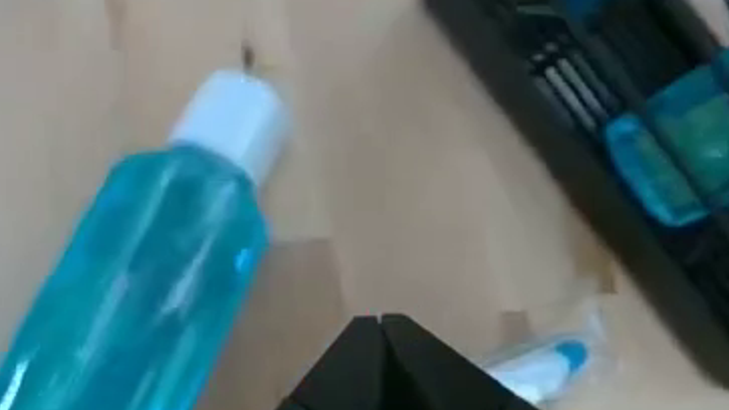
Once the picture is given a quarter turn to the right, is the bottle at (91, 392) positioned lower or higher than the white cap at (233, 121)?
higher

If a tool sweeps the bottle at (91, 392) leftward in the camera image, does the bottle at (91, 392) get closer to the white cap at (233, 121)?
no

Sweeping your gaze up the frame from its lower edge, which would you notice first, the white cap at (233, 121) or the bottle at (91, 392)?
the bottle

